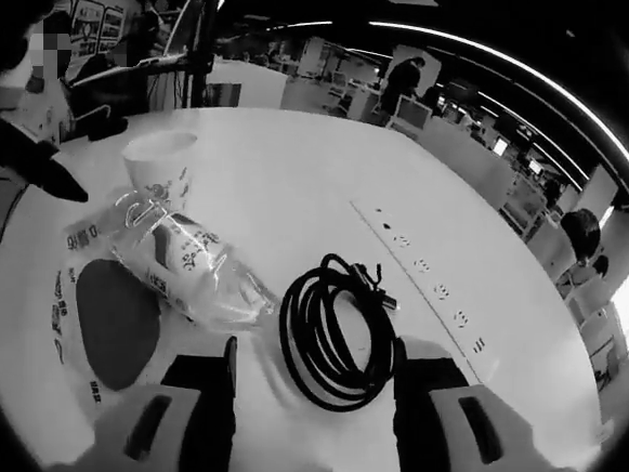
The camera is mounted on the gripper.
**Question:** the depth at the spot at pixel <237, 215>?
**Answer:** About 23.7 centimetres

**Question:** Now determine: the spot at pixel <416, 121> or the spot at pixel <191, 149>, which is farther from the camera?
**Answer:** The spot at pixel <416, 121>

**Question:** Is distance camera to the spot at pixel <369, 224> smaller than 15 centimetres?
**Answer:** Nope

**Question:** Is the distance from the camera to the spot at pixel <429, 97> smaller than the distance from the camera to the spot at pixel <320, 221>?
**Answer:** Nope

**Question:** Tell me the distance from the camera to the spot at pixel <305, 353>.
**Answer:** About 12.3 centimetres

